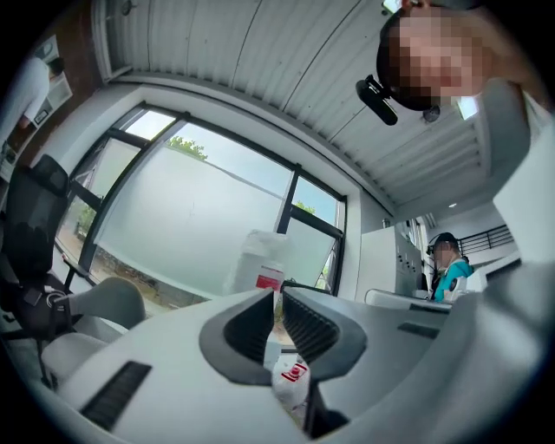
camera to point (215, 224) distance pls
1158 mm
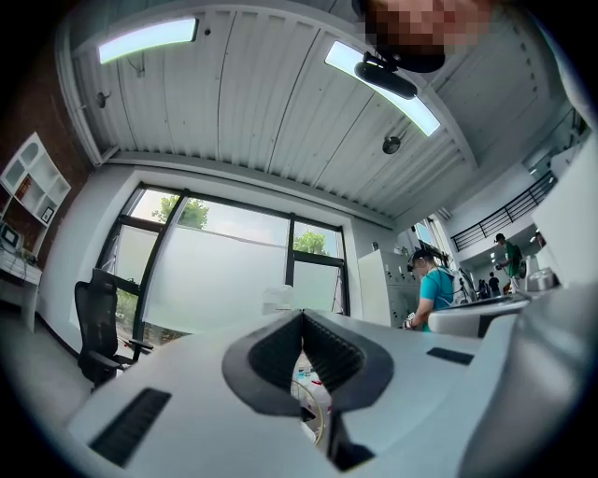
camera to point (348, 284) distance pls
1989 mm
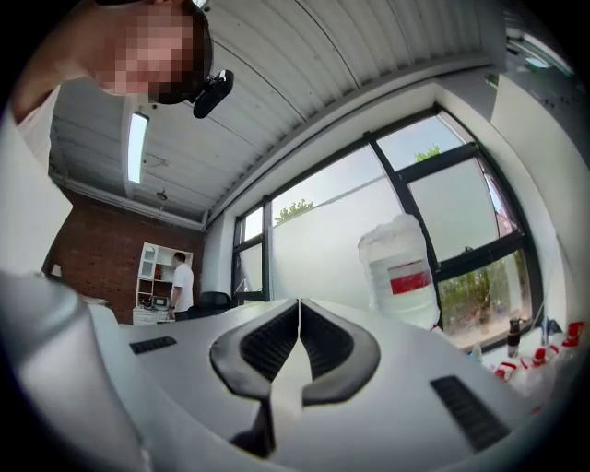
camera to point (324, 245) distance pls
1421 mm
